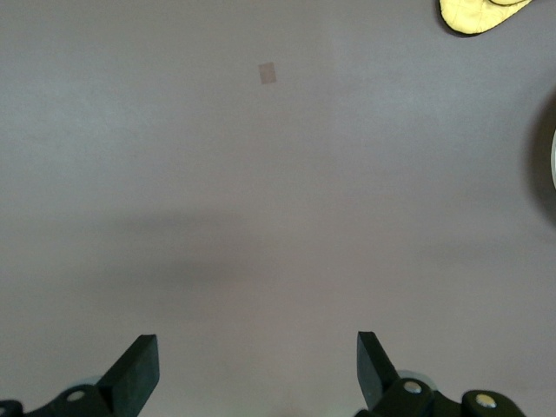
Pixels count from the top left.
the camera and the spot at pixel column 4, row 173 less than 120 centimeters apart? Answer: yes
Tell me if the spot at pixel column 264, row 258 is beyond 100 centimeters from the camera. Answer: no
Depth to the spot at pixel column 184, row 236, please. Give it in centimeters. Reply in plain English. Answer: The depth is 57.1 centimeters.
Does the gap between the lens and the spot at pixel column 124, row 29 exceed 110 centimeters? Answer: no
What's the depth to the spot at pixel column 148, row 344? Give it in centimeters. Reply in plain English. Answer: 14.1 centimeters.
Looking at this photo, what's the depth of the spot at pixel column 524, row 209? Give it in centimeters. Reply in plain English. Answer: Looks like 54.3 centimeters.
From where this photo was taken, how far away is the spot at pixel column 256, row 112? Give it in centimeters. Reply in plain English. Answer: The camera is 53.0 centimeters from the spot at pixel column 256, row 112.
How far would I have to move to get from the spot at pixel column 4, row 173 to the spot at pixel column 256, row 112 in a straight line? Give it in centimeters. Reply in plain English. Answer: Close to 43.7 centimeters.
